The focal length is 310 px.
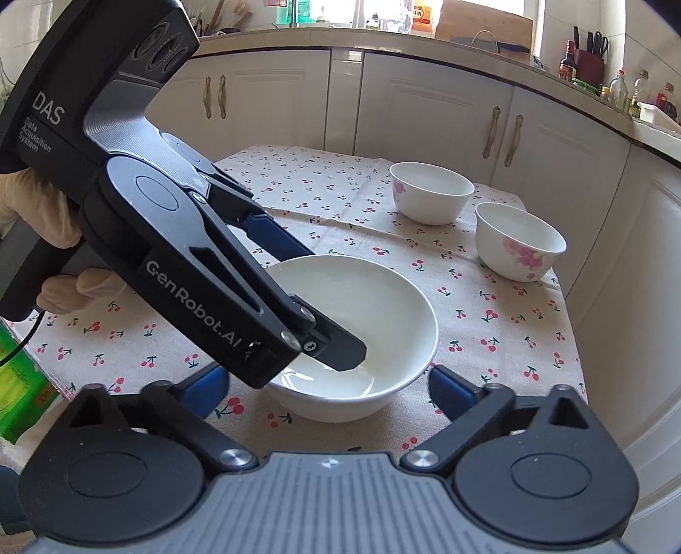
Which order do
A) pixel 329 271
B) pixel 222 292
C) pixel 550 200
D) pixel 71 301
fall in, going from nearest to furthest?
pixel 222 292
pixel 71 301
pixel 329 271
pixel 550 200

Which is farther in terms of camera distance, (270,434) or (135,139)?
(270,434)

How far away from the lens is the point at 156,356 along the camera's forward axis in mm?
199

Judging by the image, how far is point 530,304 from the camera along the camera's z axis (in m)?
0.264

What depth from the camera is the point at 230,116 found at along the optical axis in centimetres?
83.7

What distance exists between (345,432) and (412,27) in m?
1.301

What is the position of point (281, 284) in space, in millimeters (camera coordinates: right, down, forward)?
(-27, -4, 182)

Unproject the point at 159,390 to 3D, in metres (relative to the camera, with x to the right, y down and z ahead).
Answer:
(-0.049, 0.029, 0.080)

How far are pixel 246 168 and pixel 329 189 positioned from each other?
0.163m

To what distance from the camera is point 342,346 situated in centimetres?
13.4

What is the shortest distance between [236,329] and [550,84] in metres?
0.807

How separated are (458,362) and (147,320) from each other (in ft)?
0.786

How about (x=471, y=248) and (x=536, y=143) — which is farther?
(x=536, y=143)

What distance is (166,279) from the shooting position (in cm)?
7.1

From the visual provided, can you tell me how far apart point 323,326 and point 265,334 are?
46 mm

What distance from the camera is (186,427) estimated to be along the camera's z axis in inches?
2.58

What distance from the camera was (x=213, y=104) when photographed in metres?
0.825

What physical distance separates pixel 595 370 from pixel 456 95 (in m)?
0.754

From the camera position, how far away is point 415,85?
63.8 centimetres

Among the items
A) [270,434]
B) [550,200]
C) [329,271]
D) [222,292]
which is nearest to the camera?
[222,292]

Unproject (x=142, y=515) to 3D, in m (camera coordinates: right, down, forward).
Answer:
(-0.031, 0.037, 0.035)

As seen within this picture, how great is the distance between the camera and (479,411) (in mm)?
74

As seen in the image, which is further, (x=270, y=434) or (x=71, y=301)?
(x=270, y=434)
